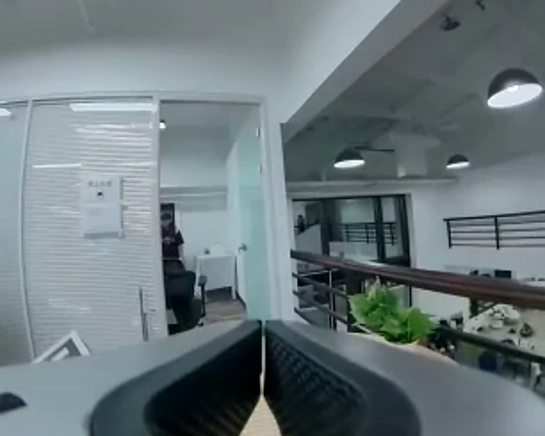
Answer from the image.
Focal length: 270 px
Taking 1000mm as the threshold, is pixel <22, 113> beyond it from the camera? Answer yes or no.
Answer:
Yes.
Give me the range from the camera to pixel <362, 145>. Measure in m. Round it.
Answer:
Its depth is about 5.44m.
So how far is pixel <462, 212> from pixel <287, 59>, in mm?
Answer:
About 6602mm.
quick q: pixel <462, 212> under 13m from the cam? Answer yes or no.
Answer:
Yes.
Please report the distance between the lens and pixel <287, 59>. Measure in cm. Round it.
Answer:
Estimated at 215cm.
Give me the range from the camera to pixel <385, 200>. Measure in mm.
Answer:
Depth: 7175mm.
